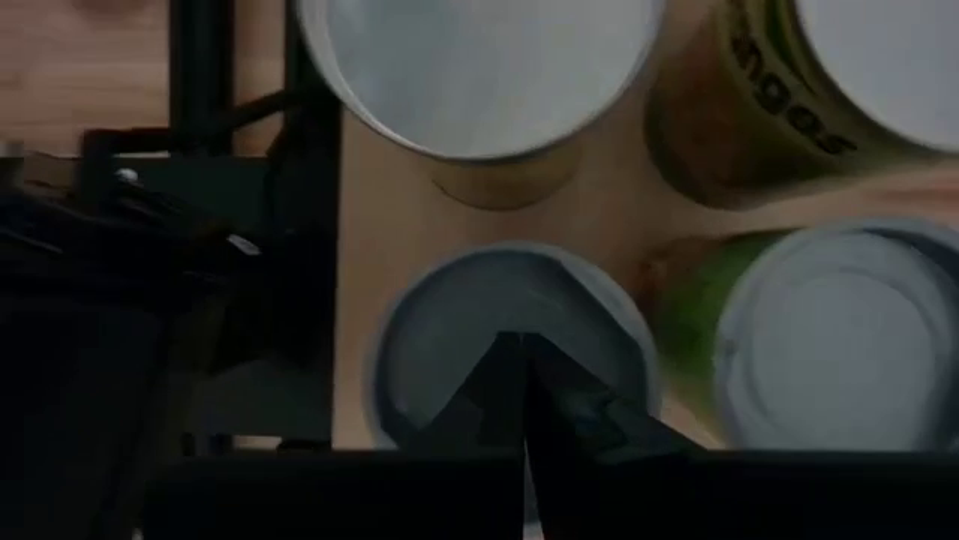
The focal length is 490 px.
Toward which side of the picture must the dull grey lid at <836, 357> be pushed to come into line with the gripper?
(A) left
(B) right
A
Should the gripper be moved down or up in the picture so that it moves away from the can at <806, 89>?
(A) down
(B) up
A
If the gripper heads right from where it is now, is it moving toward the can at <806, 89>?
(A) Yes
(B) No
A
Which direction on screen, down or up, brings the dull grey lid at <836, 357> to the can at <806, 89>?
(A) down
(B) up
B
